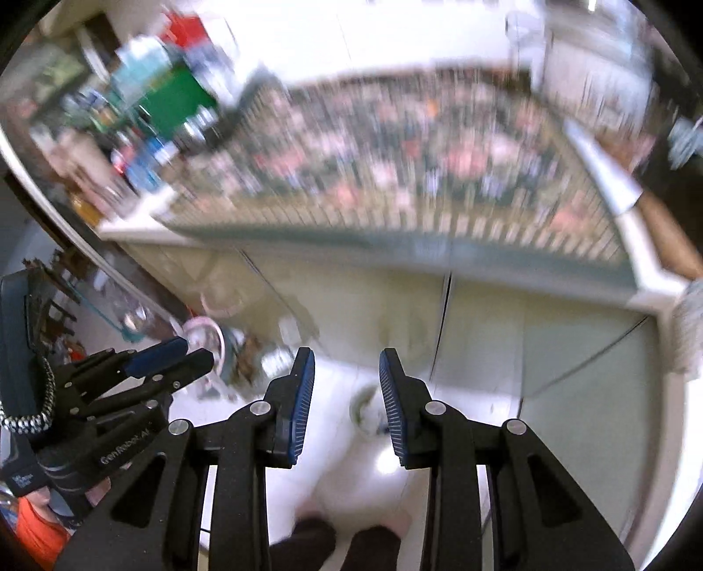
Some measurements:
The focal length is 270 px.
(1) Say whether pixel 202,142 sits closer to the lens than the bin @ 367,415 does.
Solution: Yes.
